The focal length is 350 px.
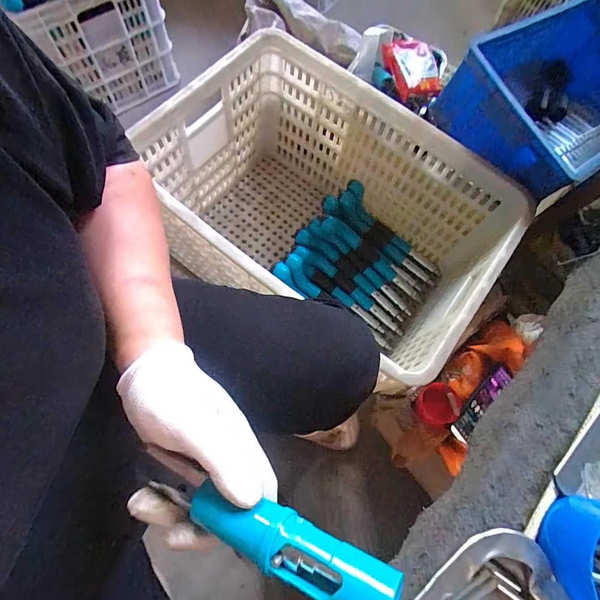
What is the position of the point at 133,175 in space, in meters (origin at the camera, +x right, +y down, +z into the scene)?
(-0.139, -0.104, 0.296)

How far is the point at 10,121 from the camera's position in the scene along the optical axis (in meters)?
0.180

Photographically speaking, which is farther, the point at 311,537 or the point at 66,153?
the point at 66,153

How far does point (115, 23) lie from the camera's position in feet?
2.902

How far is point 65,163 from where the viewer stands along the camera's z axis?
0.222 metres

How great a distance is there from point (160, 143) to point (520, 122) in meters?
0.618

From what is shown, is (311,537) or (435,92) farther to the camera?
(435,92)

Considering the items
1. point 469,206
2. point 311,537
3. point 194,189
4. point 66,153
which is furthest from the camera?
point 194,189

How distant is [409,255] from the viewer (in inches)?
35.86

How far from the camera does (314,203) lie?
37.64 inches

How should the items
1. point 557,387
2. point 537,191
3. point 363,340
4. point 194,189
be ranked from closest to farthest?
1. point 557,387
2. point 363,340
3. point 537,191
4. point 194,189

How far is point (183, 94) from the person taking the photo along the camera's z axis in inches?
25.24

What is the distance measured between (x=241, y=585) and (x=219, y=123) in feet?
3.094

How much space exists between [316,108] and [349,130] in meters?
0.087

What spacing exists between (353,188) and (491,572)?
783 mm

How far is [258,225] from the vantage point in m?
0.939

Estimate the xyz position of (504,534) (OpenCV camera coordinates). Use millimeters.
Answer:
(114, 130, 196)

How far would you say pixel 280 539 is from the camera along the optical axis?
0.614 ft

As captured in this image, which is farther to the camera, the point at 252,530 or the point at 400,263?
the point at 400,263

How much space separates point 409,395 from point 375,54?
63.3cm

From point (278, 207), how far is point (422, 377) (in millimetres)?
620

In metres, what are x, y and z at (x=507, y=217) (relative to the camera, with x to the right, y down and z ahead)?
(0.396, -0.156, 0.674)

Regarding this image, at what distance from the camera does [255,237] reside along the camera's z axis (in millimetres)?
932
